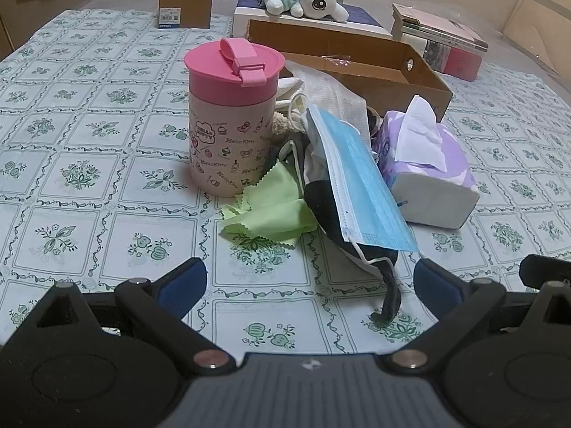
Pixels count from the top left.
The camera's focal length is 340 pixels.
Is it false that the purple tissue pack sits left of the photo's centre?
yes
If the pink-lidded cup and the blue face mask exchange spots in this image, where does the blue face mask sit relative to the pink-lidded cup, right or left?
left
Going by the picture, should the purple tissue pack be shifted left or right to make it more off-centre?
right
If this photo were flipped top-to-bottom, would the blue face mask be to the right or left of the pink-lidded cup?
right
